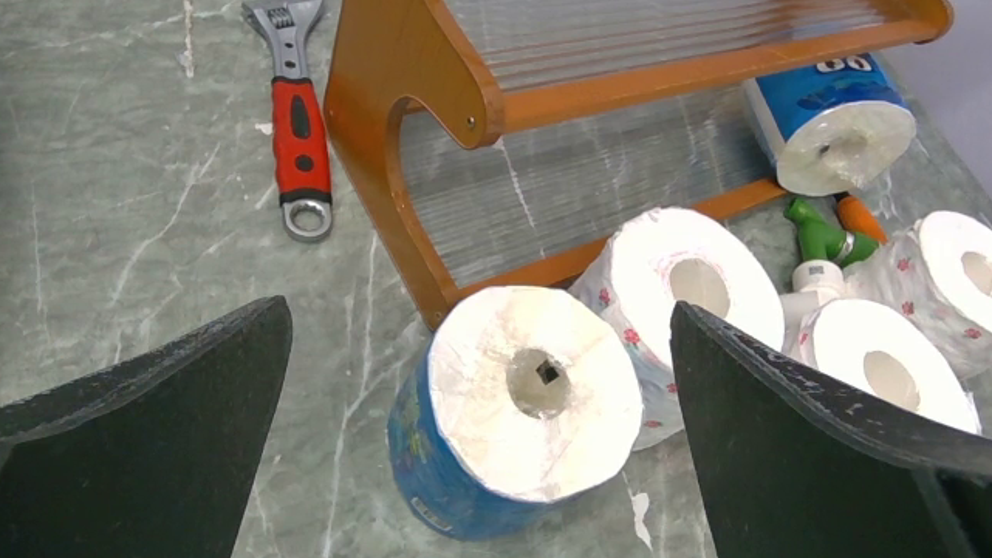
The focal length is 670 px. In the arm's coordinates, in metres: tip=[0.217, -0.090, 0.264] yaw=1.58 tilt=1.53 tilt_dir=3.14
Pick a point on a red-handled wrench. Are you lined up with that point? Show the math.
Red-handled wrench: pixel (280, 14)
Going straight down, the gripper lands at: (321, 548)
Error right in the picture ≈ -0.099 m
Error up in the picture ≈ 0.372 m
Picture right, in the arm's axes = (cos(yaw), sin(yaw)) = (cos(1.58), sin(1.58)) = (-0.009, 1.000)
Picture up, in the arm's axes = (-sin(yaw), cos(yaw)) = (-1.000, -0.009)
Move = error right × picture right + error up × picture up = -0.099 × (-0.009, 1.000) + 0.372 × (-1.000, -0.009) = (-0.371, -0.102) m
New position = tip + move = (0.217, -0.090) + (-0.371, -0.102) = (-0.154, -0.192) m
Distance to move = √((-0.371)² + (-0.102)²) = 0.385 m
Lined up (within 0.02 m)? 0.385 ≥ 0.02, so no
